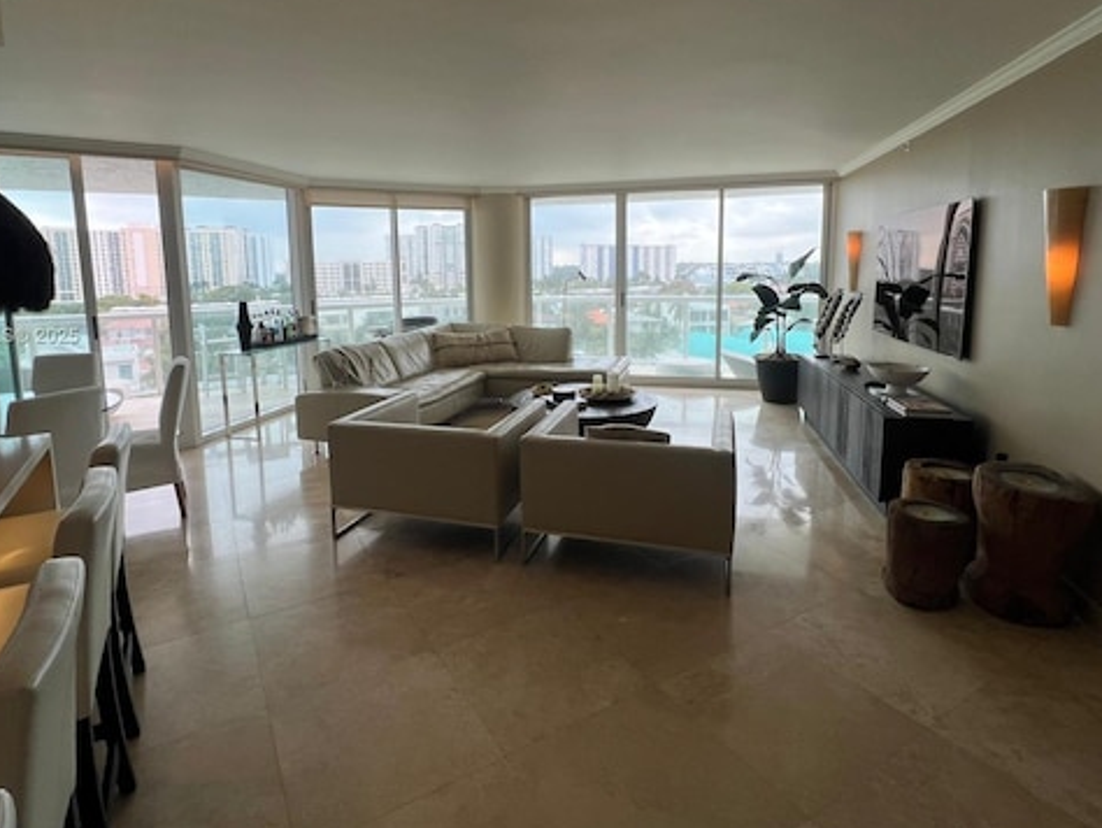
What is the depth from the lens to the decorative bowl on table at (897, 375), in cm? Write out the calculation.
Edges: (864, 365), (929, 371)
Physical span across the view ≈ 43.3 cm
Span in the image = √((929 − 864)² + (371 − 365)²) = 65 px
Focal length ≈ 600 px
Distance from the camera = focal length × physical span / span in the image = 600 × 43.3 / 65 = 399.7 cm
